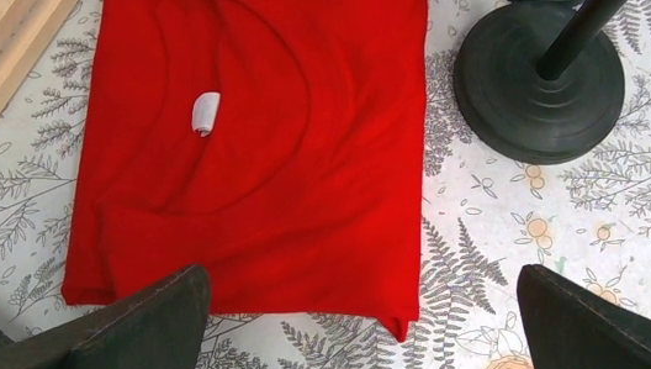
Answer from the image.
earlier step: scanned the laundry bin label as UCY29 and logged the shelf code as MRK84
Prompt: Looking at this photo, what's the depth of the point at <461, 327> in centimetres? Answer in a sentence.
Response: The range from the camera to the point at <461, 327> is 30 centimetres.

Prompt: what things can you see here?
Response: red fabric with a white tag, a round black base with a pole, some light wood, a patterned surface and two dark gripper fingers.

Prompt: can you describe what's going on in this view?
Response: a piece of red fabric is spread out on a surface covered in a leafy, flowery line pattern, with a small white tag showing on it. a round black base with a pole stands at the upper right, and a bit of light wood shows in the top left corner. two dark gripper fingers reach in from the bottom corners.

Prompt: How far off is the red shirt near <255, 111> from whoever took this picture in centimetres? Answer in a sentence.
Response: The image puts the red shirt near <255, 111> at a depth of 32 centimetres.

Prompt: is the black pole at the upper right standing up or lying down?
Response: standing up on its base

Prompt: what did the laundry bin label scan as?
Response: UCY29

